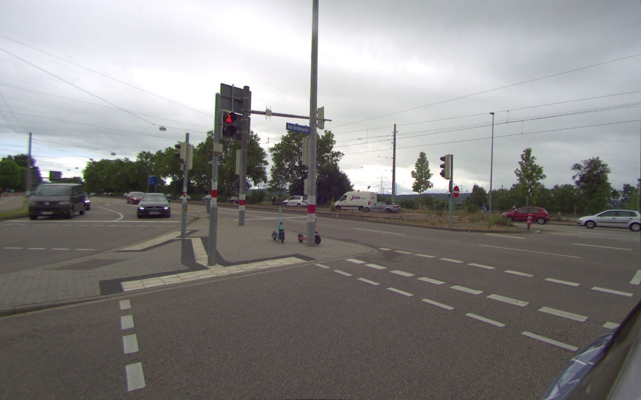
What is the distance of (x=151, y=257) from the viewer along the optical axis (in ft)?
26.4

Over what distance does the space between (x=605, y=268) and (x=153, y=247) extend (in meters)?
11.2

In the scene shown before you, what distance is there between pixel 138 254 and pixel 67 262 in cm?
145

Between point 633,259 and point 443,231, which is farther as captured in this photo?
point 443,231

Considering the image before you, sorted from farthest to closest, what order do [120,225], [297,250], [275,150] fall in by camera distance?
[275,150] > [120,225] > [297,250]

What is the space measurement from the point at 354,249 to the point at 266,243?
284cm

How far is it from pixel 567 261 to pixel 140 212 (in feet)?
65.3

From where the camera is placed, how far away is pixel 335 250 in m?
8.82

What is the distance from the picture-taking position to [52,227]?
15001 mm

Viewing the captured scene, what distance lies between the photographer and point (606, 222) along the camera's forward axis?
78.5ft

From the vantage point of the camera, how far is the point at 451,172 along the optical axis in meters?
16.4

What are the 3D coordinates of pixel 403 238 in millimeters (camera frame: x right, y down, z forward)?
(3076, 1439, 11661)

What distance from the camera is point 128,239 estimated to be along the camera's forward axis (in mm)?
11208

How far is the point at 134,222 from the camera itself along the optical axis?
17576mm

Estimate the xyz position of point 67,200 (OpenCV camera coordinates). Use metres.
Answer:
(-13.97, 0.26, 18.58)

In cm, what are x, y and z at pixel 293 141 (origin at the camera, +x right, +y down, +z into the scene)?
(-411, -987, 6166)

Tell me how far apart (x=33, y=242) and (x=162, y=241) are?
395 cm

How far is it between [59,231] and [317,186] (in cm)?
4671

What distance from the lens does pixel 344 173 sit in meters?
56.1

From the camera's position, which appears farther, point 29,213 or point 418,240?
point 29,213

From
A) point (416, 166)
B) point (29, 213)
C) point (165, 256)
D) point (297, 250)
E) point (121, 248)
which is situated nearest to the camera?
point (165, 256)

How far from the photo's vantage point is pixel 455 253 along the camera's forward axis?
8.68 meters

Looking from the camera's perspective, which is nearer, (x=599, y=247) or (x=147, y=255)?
(x=147, y=255)
